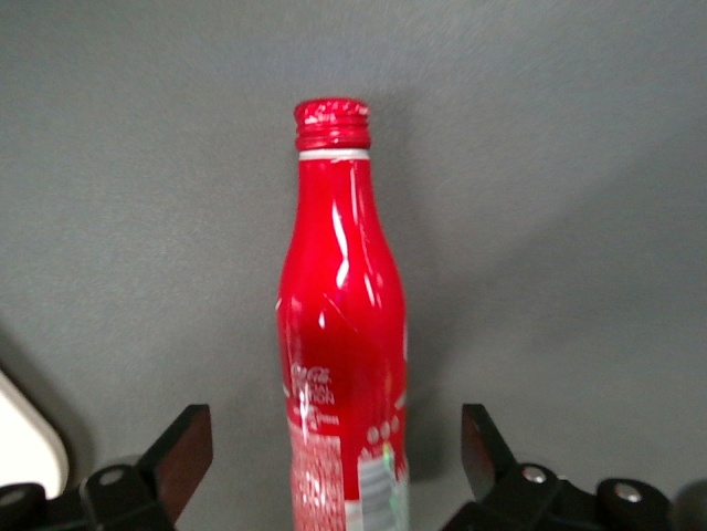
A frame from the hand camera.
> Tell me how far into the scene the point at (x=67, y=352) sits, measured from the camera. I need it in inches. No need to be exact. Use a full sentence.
The distance between the lens and the point at (x=67, y=352) is 8 inches.
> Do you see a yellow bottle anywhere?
No
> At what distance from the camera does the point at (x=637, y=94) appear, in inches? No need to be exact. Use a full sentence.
The camera is separated from the point at (x=637, y=94) by 7 inches.
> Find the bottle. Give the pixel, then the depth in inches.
(x=330, y=447), 6 inches
